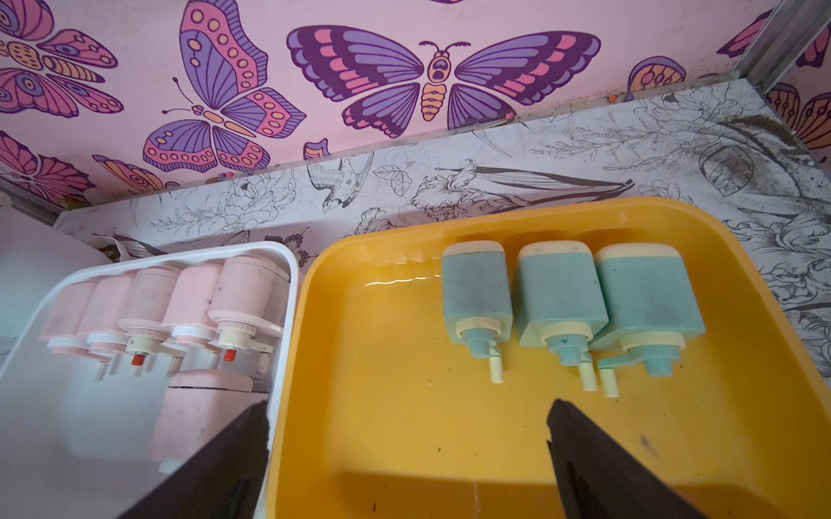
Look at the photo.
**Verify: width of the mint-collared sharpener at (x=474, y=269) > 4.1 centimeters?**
Yes.

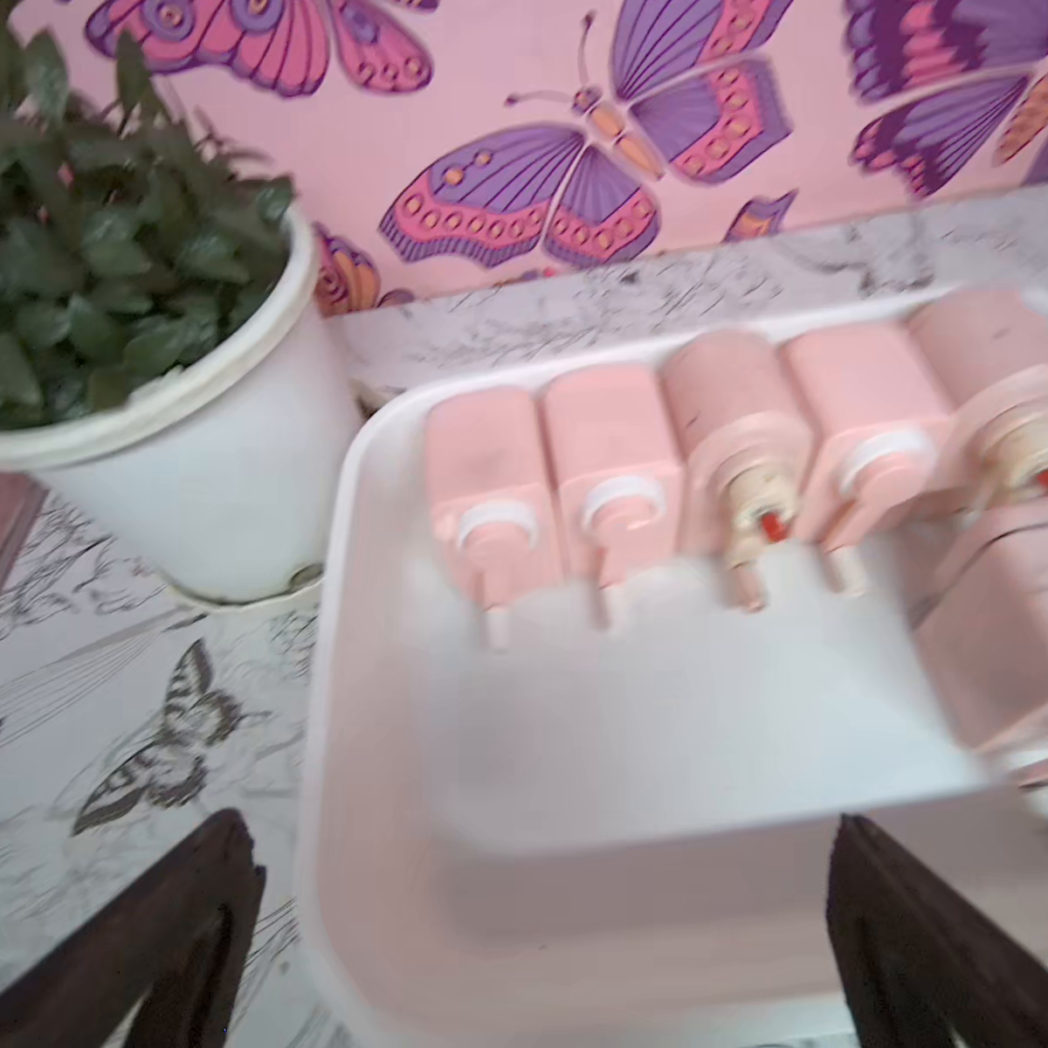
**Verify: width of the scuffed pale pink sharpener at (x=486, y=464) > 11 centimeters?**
No.

